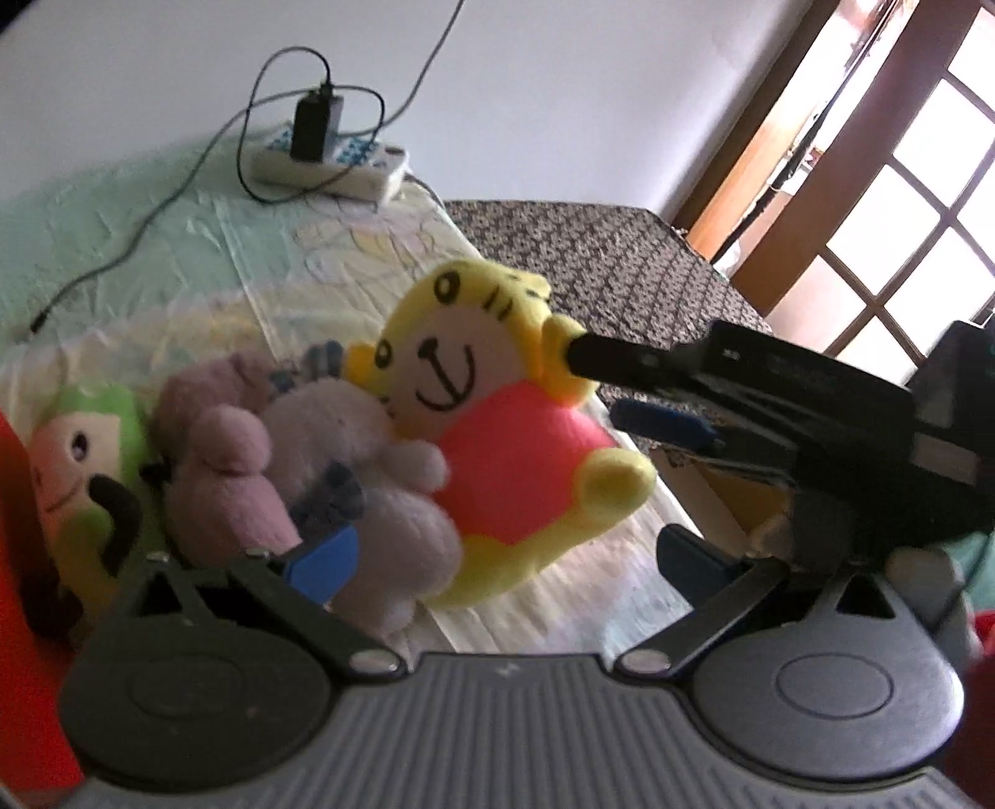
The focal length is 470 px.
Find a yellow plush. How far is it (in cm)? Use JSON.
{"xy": [467, 366], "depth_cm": 21.8}
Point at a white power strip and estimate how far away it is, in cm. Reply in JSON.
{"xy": [378, 172], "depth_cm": 40.4}
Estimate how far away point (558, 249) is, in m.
0.753
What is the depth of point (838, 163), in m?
0.870
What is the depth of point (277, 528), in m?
0.147
